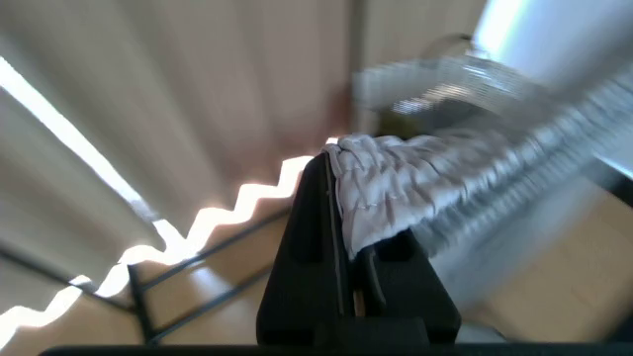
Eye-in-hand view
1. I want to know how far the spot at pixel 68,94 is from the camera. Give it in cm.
60.7
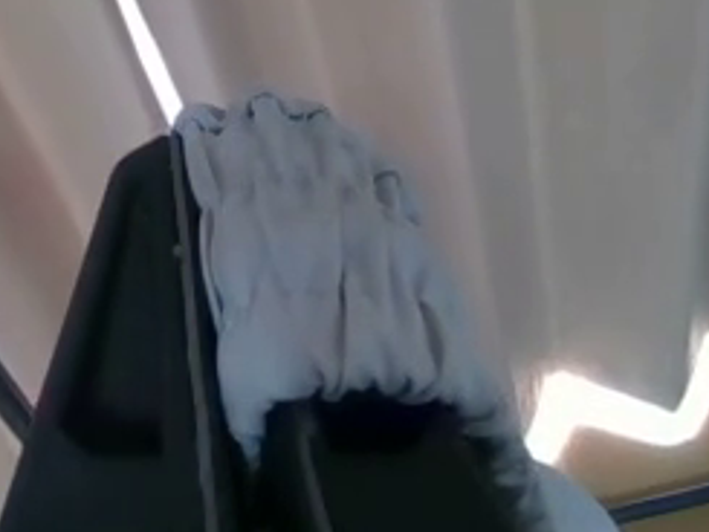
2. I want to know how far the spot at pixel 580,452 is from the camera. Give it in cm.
118.2
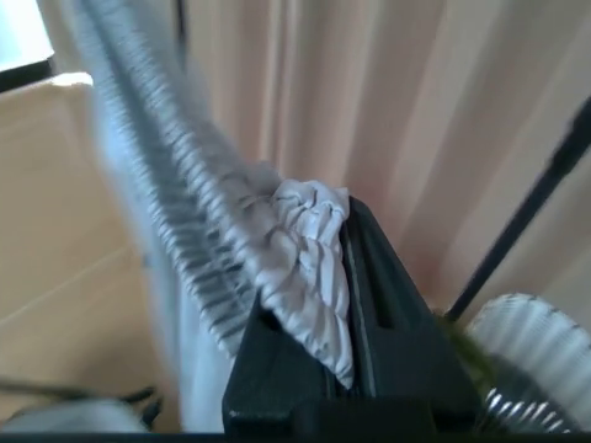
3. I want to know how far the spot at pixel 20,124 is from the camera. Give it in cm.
145.1
